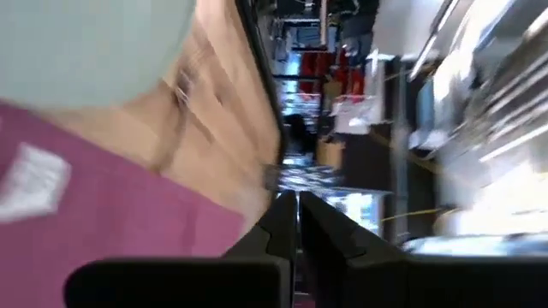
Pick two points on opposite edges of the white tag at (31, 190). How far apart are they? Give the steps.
Real size ≈ 3.3 cm
Endpoints: (19, 219), (47, 152)
Size in the image = √((47 - 19)² + (219 - 152)²) = 73 px
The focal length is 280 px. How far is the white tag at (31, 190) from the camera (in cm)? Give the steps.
Distance from the camera = focal length × real size / size in the image = 280 × 3.3 / 73 = 12.7 cm
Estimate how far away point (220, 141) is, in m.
0.372
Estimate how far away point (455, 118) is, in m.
3.856
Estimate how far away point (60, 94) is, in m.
0.138
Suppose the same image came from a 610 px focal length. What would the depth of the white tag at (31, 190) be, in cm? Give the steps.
Distance from the camera = focal length × real size / size in the image = 610 × 3.3 / 73 = 27.6 cm
